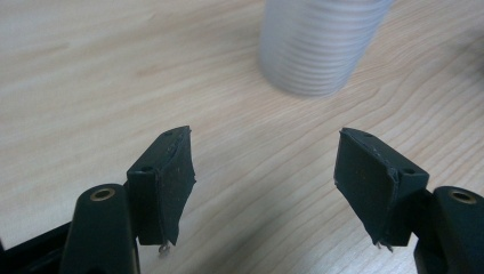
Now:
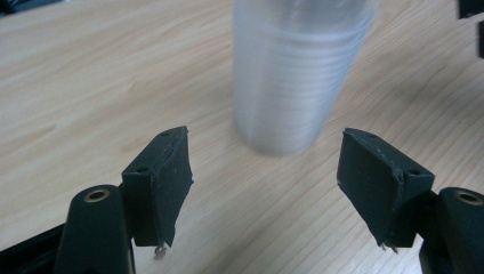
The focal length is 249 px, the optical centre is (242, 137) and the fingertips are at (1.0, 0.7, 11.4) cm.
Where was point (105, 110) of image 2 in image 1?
[123, 35]
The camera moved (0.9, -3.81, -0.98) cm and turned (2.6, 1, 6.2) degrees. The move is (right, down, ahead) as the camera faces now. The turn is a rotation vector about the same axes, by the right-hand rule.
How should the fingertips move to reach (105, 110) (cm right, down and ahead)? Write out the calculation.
Match in image 1: (123, 35)
Lens distortion: small
With the camera's turn undone = (123, 35) rotated by (-2.6, -1, -6.2) degrees = (110, 61)
Disparity in y = 61 - 110 = -49 px
Pixels from centre = 61 - 137 = -76 px
Depth = (focal length × move down - pixels from centre × move ahead) / disparity = (249 × (-3.81) - (-76) × (-0.98)) / (-49) = (-948.69 - 74.48) / (-49) = -1023.17 / (-49) = 20.9 cm
Right of the camera = (x - centre x) × depth / focal length = (105 - 242) × 20.9 / 249 = -11.5 cm
Down from the camera = (y - centre y) × depth / focal length = (110 - 137) × 20.9 / 249 = -2.3 cm
From the fingertips = (right, down, depth) - fingertips = (-11.5, -2.3, 20.9) - (1.0, 0.7, 11.4) = (-12.5, -3.0, 9.5) cm
Is that point where the fingertips would close? no
